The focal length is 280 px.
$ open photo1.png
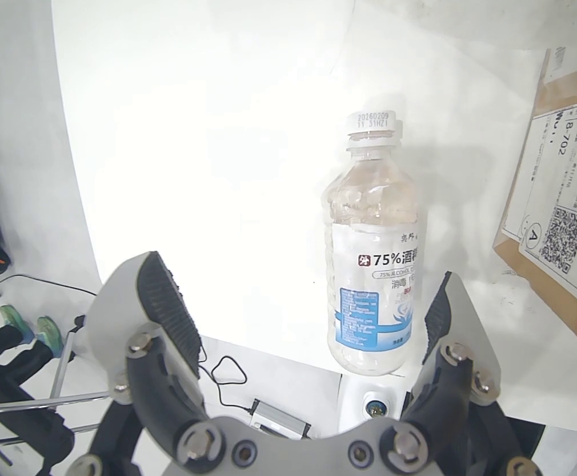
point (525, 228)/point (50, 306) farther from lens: point (50, 306)
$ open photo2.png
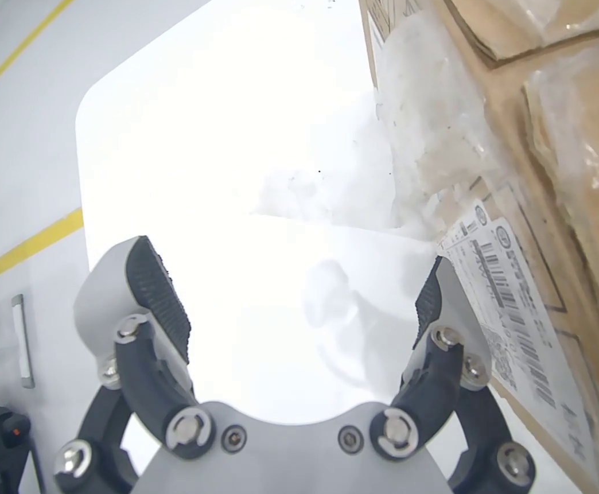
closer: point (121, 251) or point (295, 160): point (121, 251)
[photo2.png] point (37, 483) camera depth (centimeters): 115.6
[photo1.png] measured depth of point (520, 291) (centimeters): 19.7
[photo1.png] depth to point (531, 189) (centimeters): 15.2
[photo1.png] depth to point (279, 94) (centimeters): 21.2
